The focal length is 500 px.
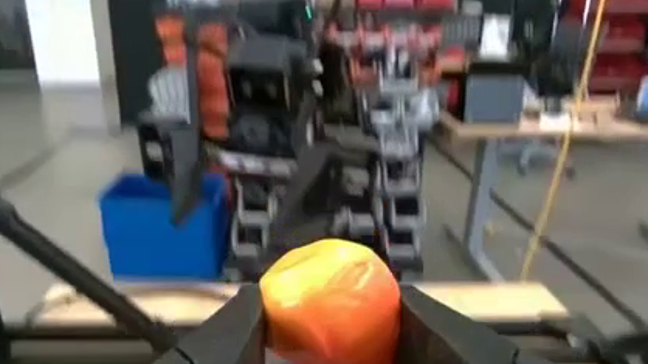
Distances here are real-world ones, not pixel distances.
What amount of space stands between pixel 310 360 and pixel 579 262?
3002 mm

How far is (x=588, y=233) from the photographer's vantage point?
3.110 meters

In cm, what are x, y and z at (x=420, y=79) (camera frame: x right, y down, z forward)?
(40.0, -42.8, 219.7)

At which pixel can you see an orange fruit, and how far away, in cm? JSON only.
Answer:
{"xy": [332, 310], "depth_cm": 8.4}

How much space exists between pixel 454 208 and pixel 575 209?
835 millimetres

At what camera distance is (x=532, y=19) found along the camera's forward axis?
14.452 ft

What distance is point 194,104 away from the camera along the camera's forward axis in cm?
247.8

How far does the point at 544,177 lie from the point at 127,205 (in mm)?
3222

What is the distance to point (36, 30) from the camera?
452.5 centimetres

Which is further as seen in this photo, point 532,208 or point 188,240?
point 532,208

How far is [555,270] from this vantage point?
2672 mm

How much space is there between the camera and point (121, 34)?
4.127m

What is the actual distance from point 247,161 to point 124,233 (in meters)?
1.967

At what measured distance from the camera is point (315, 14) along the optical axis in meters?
0.412

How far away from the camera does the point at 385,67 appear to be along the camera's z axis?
2135mm

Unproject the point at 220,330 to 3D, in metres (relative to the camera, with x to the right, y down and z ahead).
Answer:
(-0.017, 0.024, 0.078)

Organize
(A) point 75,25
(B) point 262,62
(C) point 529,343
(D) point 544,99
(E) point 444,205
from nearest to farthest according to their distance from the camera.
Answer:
(B) point 262,62, (C) point 529,343, (D) point 544,99, (E) point 444,205, (A) point 75,25

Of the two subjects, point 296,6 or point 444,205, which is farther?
point 444,205
